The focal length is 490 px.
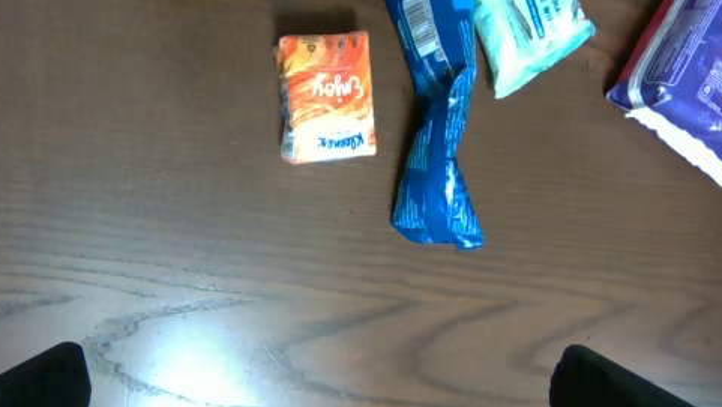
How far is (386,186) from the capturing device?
1.099 feet

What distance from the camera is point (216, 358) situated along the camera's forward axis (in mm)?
310

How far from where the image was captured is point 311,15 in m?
0.30

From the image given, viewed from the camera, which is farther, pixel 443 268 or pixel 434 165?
pixel 443 268

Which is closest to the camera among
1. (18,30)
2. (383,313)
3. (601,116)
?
(18,30)

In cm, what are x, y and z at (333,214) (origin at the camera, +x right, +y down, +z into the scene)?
(-1.9, 0.7, 32.5)

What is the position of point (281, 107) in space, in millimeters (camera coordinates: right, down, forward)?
(-50, -60, 303)

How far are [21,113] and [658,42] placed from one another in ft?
1.34

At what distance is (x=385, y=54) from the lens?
32.2cm

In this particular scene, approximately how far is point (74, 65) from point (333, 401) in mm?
272

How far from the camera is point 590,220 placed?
0.40 metres

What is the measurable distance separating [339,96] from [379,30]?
0.07 metres

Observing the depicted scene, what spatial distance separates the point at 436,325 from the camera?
363 mm

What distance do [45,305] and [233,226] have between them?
119 mm

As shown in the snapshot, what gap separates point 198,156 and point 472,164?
7.43 inches

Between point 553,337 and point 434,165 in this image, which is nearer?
point 434,165

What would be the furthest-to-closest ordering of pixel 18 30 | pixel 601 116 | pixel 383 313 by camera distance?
pixel 601 116 > pixel 383 313 > pixel 18 30

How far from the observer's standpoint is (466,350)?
37.4 centimetres

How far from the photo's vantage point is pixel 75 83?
0.26 m

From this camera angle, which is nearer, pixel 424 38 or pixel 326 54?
pixel 326 54

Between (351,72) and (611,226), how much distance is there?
258mm

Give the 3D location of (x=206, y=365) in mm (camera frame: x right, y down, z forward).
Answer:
(-100, 105, 308)

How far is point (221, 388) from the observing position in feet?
1.03
